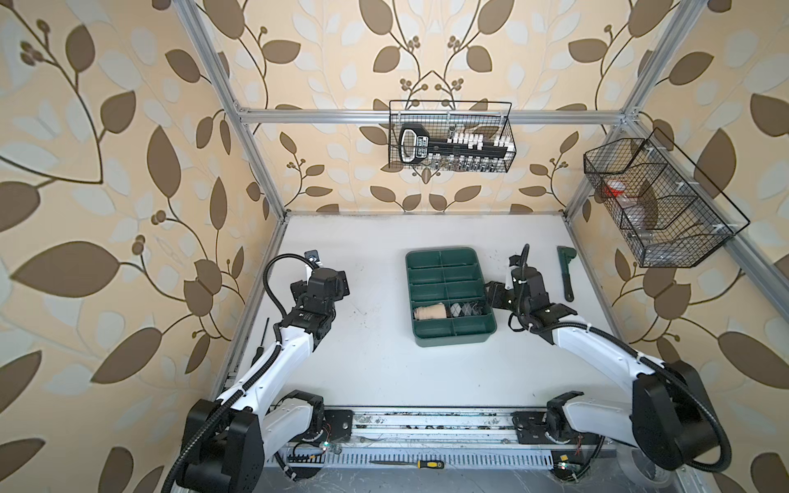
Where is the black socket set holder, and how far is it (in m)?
(416, 144), 0.849 m
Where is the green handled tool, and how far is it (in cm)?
(564, 254), 107.3 cm
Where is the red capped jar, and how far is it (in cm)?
(615, 188), 82.1 cm
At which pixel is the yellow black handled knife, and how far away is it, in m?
(430, 464), 0.696 m
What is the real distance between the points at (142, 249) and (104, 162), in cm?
17.8
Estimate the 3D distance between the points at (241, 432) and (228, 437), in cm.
1.8
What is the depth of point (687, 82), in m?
0.74
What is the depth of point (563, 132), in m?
0.99
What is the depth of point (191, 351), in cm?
77.2
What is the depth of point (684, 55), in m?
0.76
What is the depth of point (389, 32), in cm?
77.9
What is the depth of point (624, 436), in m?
0.50
